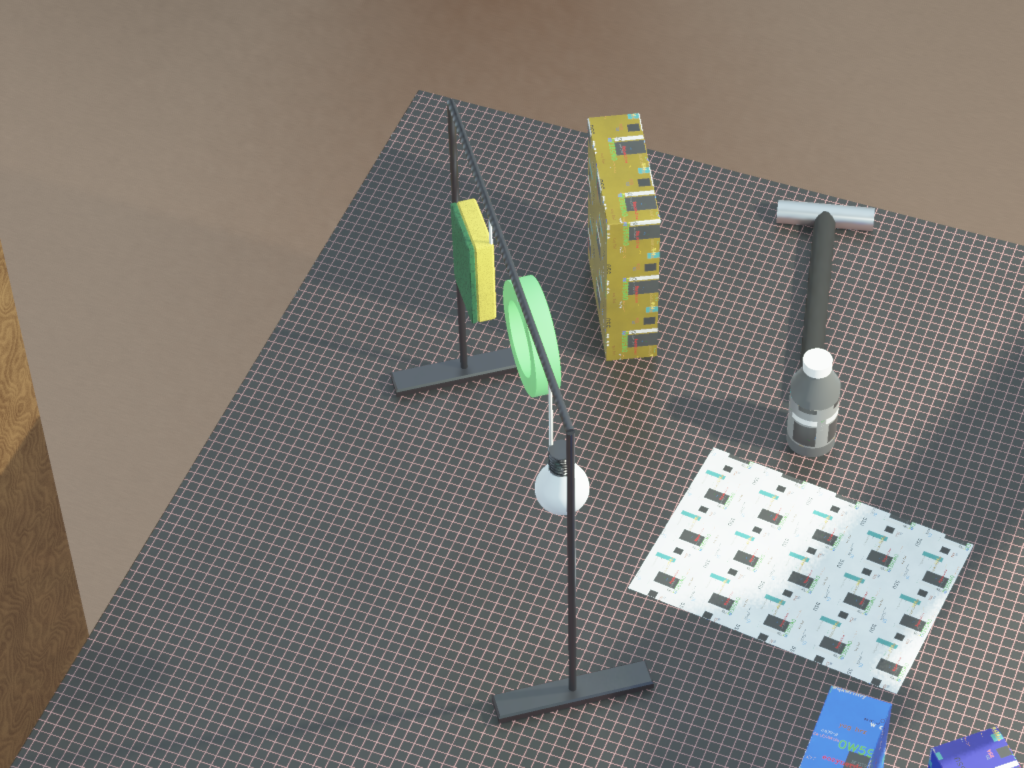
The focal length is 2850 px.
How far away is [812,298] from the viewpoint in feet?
10.405

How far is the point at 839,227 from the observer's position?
326.5cm

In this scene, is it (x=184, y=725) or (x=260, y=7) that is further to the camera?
(x=260, y=7)

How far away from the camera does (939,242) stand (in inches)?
128.24

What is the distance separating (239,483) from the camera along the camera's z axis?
304.5 cm

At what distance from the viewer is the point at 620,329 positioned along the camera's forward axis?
3112 millimetres

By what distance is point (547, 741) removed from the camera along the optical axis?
2.820 m

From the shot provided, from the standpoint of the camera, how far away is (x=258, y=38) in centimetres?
461.6

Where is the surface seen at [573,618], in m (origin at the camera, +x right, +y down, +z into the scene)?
(0.059, 0.226, 2.753)

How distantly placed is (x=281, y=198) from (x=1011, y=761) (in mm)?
2085

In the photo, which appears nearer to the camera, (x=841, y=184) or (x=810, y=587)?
(x=810, y=587)

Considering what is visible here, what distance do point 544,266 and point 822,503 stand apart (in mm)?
455

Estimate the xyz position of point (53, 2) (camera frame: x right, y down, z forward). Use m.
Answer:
(-0.752, -0.626, 4.685)

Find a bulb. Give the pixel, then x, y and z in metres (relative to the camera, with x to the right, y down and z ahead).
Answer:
[556,482], at (0.042, 0.092, 2.676)

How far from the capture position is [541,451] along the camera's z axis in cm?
306.5

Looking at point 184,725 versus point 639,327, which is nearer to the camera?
point 184,725

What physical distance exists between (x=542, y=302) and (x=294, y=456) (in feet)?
1.634

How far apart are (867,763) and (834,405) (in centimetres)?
53.4

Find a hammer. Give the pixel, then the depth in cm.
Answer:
[821,257], 321.1 cm
